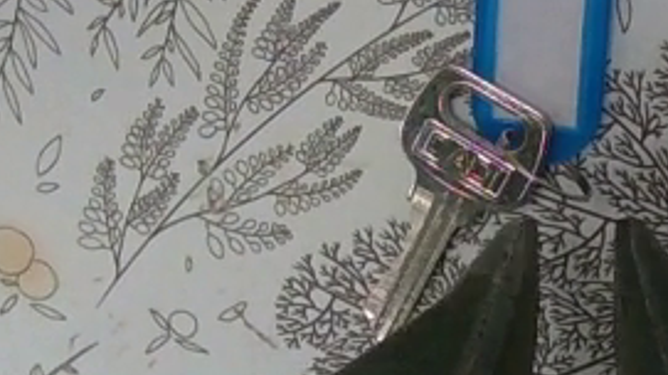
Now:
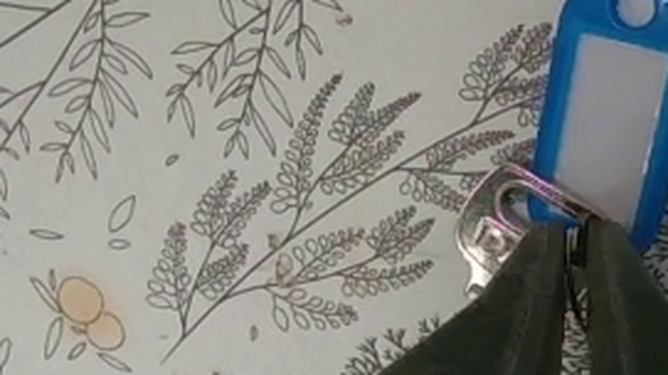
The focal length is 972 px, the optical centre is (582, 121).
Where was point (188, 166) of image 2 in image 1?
[114, 99]
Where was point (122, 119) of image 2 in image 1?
[44, 58]
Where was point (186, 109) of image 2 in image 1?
[109, 42]
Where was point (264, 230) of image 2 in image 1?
[194, 156]
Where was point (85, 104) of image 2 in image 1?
[6, 47]
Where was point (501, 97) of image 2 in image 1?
out of view
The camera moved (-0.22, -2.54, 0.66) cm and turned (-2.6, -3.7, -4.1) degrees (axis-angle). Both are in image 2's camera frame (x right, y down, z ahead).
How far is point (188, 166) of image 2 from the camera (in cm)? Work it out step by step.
Match in image 1: (114, 99)
Lens distortion: small
With the camera's turn undone = (114, 99) rotated by (2.6, 3.7, 4.1) degrees = (192, 26)
Parallax in y = 26 − 166 = -140 px
Pixels from centre = 26 − 121 = -95 px
Depth = (focal length × move down − pixels from centre × move ahead) ÷ parallax = (972 × (-2.54) − (-95) × 0.66) ÷ (-140) = (-2468.88 − (-62.7)) ÷ (-140) = -2406.18 ÷ (-140) = 17.2 cm
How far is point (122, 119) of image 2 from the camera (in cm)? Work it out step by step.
Match in image 1: (44, 58)
Lens distortion: small
With the camera's turn undone = (44, 58) rotated by (2.6, 3.7, 4.1) degrees = (128, -19)
Parallax in y = -19 − 119 = -138 px
Pixels from centre = -19 − 121 = -140 px
Depth = (focal length × move down − pixels from centre × move ahead) ÷ parallax = (972 × (-2.54) − (-140) × 0.66) ÷ (-138) = (-2468.88 − (-92.4)) ÷ (-138) = -2376.48 ÷ (-138) = 17.2 cm
